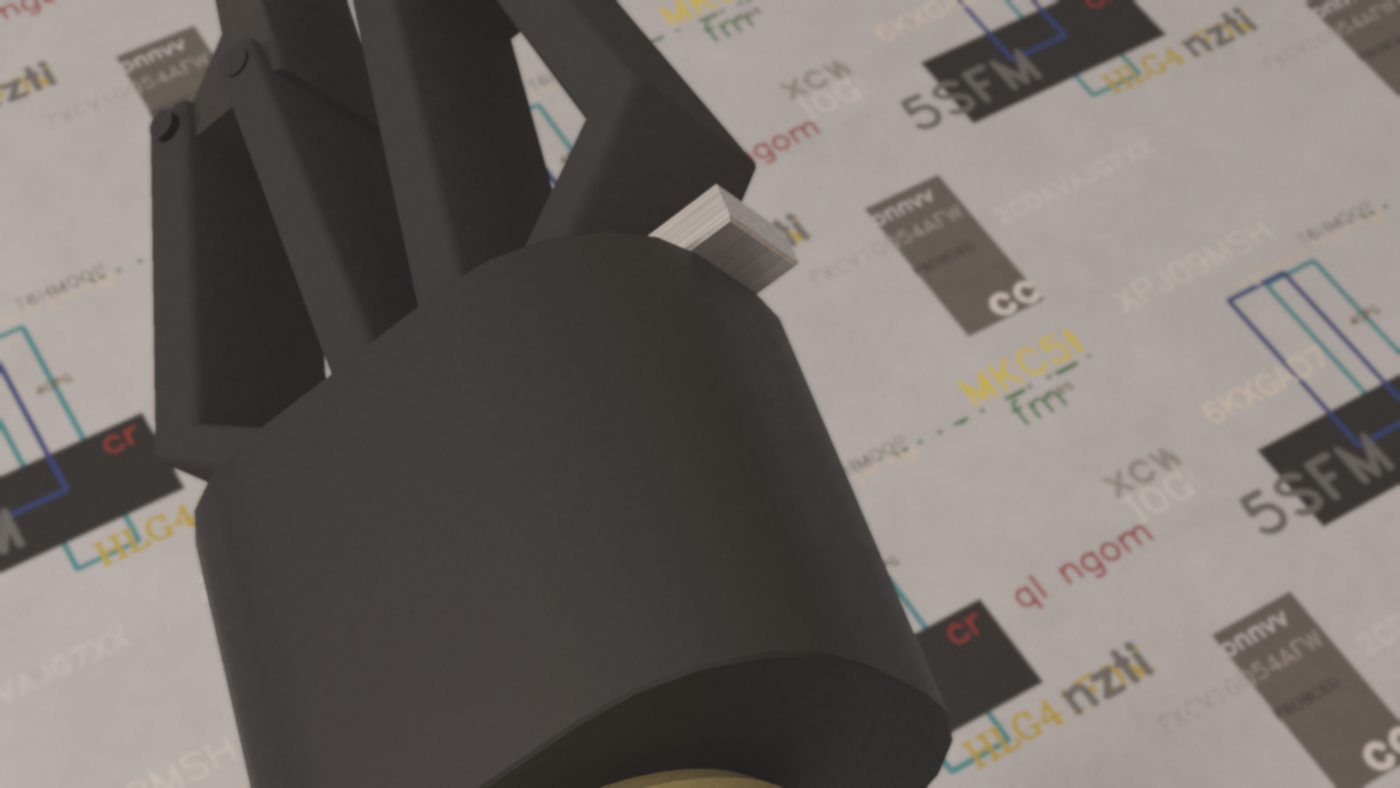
<question>Which is at less depth: the point at (1264, 577) or the point at (381, 513)?</question>
<answer>the point at (381, 513)</answer>
<question>So how far away from us is the point at (152, 73) in this picture? A rough figure will do.</question>
<answer>1.5 meters</answer>
<question>In this picture, how far from the camera is the point at (194, 496)? A rough figure will do.</question>
<answer>1.3 meters</answer>
